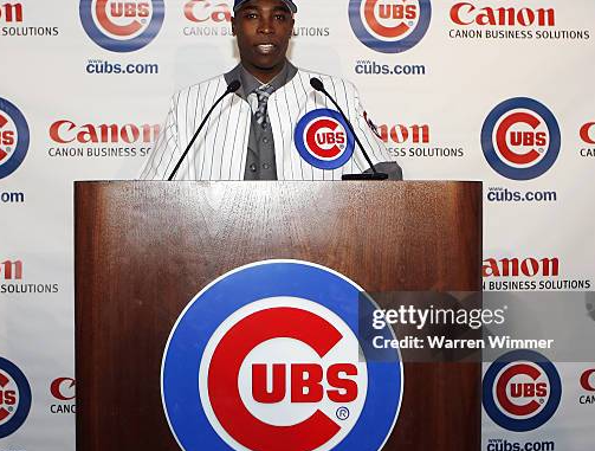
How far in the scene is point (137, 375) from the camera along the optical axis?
125 centimetres

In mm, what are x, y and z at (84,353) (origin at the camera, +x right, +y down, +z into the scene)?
(-389, 233, 1263)

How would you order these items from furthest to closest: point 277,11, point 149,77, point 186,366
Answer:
point 149,77, point 277,11, point 186,366

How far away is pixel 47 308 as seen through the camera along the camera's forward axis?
2.55 metres

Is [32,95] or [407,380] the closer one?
[407,380]

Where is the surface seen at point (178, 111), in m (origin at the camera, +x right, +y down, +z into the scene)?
(-0.38, -0.36, 2.20)

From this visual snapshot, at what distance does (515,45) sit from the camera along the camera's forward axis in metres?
2.64

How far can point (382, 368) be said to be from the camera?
49.1 inches

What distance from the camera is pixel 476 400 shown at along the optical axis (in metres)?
1.27

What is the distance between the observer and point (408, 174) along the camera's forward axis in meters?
2.65

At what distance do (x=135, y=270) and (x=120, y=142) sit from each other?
1421 mm

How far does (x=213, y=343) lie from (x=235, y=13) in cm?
131

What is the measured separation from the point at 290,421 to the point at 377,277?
0.31 m

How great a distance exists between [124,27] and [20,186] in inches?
27.5

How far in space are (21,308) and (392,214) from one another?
1.77 m

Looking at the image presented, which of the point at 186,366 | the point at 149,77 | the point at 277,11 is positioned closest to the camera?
the point at 186,366

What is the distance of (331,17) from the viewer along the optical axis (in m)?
2.62

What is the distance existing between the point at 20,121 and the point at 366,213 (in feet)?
5.72

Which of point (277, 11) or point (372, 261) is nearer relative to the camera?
point (372, 261)

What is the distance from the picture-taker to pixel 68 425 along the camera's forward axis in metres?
2.56

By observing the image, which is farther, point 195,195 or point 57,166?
point 57,166

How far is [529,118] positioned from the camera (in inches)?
103

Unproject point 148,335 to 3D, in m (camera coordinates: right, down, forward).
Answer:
(-0.27, 0.20, 1.25)
